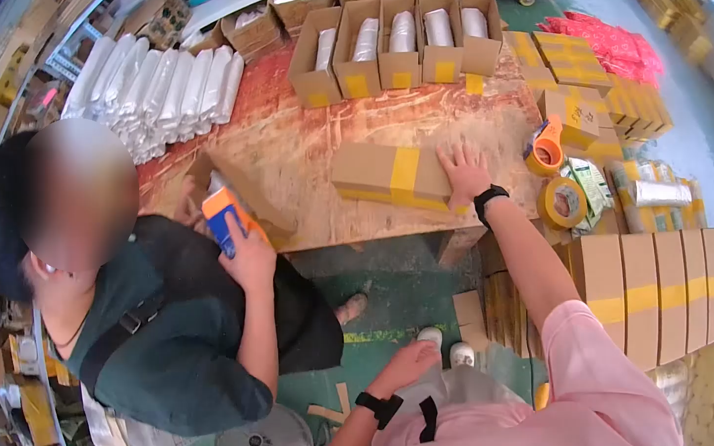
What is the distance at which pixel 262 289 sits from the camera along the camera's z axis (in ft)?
1.569

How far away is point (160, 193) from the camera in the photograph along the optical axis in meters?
0.923

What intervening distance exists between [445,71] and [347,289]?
1085mm

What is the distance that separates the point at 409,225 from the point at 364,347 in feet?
3.013

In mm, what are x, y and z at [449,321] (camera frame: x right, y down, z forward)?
(439, 468, 1338)

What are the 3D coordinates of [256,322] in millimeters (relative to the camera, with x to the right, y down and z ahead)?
(-168, 159, 459)

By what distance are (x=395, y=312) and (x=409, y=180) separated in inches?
37.56

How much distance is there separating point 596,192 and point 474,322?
0.869m

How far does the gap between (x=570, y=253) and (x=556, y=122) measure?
0.349m

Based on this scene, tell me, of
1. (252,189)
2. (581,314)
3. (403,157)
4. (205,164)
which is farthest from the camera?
(252,189)

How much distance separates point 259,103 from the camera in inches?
34.98

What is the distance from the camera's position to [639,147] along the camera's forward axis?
1.310 metres

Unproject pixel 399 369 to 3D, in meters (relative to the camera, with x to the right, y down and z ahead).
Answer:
(0.067, 0.243, 0.459)

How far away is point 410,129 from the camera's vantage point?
2.413 ft

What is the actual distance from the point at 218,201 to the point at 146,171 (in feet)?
2.549

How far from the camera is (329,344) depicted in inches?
32.76

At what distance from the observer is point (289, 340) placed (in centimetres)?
75.0

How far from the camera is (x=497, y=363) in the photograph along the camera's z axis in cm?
121.3

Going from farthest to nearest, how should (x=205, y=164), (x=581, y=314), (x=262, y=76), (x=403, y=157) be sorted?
(x=262, y=76) > (x=205, y=164) > (x=403, y=157) > (x=581, y=314)

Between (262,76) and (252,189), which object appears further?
(262,76)

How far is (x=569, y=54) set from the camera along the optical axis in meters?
0.965
